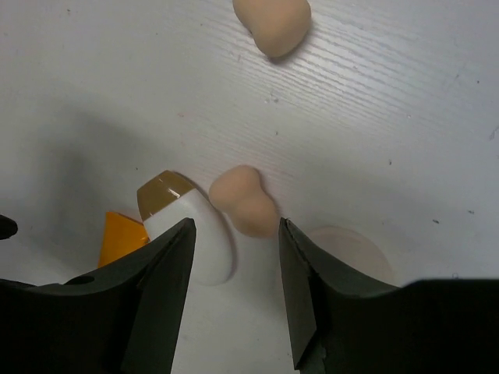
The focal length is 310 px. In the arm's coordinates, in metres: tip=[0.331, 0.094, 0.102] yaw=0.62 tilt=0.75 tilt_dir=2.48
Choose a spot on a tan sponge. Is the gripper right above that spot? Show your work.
Tan sponge: at (243, 200)
Spot straight below the gripper: (265, 199)
Offset right in the image ≈ -0.012 m
Offset up in the image ≈ 0.000 m
Image right, in the arm's axes = (cos(yaw), sin(yaw)) = (cos(0.62), sin(0.62)) = (0.814, 0.581)
Image up, in the arm's axes = (-sin(yaw), cos(yaw)) = (-0.581, 0.814)
Move = offset right × image right + offset up × image up = -0.012 × (0.814, 0.581) + 0.000 × (-0.581, 0.814) = (-0.010, -0.007) m
Target = tip + move = (0.331, 0.094) + (-0.010, -0.007) = (0.321, 0.087) m
Distance to move = √((-0.010)² + (-0.007)²) = 0.012 m
Lined up (within 0.02 m)? 0.012 < 0.02, so yes
